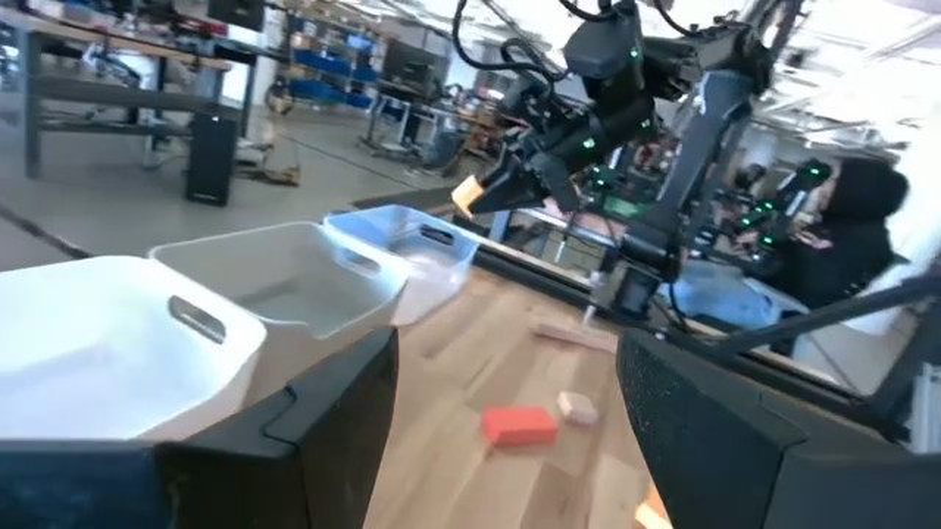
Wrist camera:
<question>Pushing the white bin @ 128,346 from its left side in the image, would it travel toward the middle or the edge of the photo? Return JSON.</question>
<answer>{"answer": "the middle"}</answer>
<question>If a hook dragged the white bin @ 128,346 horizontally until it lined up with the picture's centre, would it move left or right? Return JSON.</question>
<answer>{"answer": "right"}</answer>
